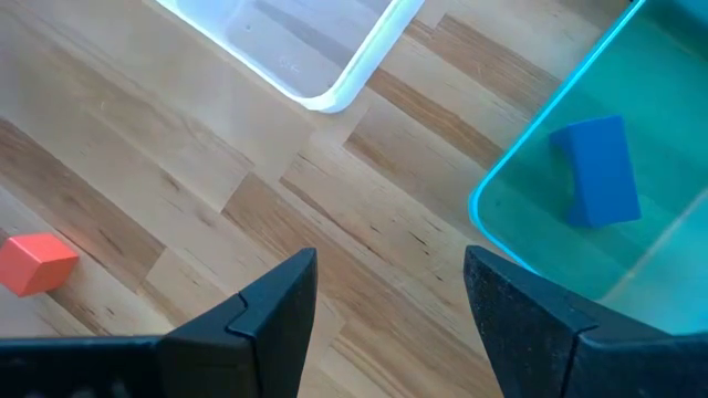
1. In the picture, is moving to the blue block seen at 591,142 from the centre a move towards or away from the right edge?
towards
2. Suppose the image is cut down the middle and the two halves trade places. Would the red-orange block seen at 38,260 then sit in the right-hand half?
yes
3. Coming at the blue block seen at 591,142 from the side opposite the red-orange block seen at 38,260: is that the left or right in the camera image?
right
4. Picture a shutter sliding down over the image from the top. Which gets covered first: the red-orange block seen at 38,260 or the blue block seen at 591,142?
the blue block
5. If rows were numbered upward starting from the bottom edge, which of the blue block seen at 591,142 or the red-orange block seen at 38,260 would be in a higher-numbered row?
the blue block
